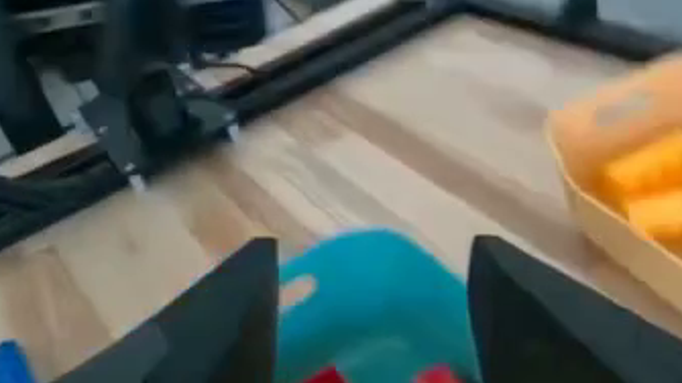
[INFO] planar TCP move to the blue bin at pixel (377, 324): 28 mm right / 175 mm down.
[INFO] planar TCP move to the blue block at pixel (3, 373): 216 mm left / 234 mm down.
[INFO] remaining stroke from the gripper tips to the blue bin at pixel (377, 324): 233 mm.
